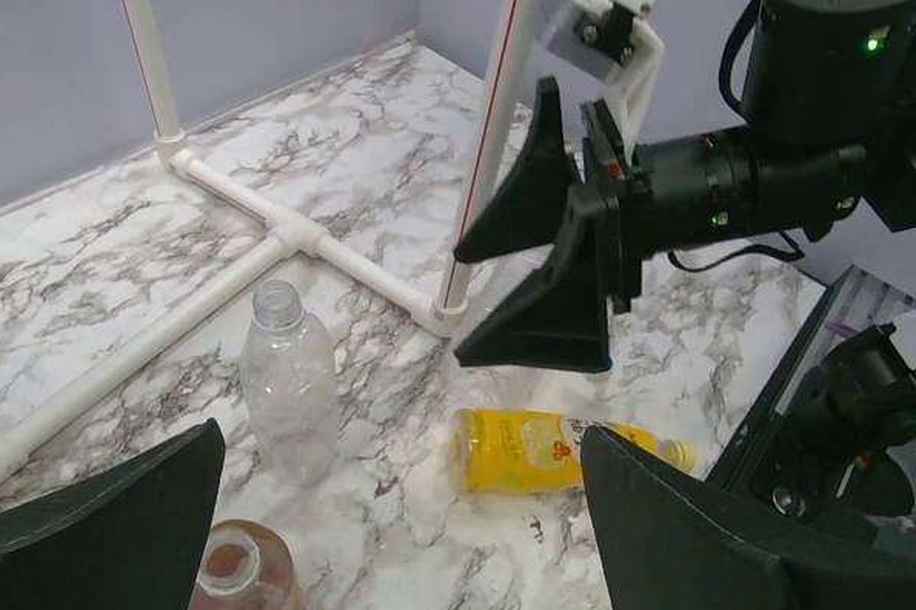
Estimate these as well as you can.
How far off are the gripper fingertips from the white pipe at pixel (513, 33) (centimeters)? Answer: roughly 31 cm
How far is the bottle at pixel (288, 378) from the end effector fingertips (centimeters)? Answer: roughly 24 cm
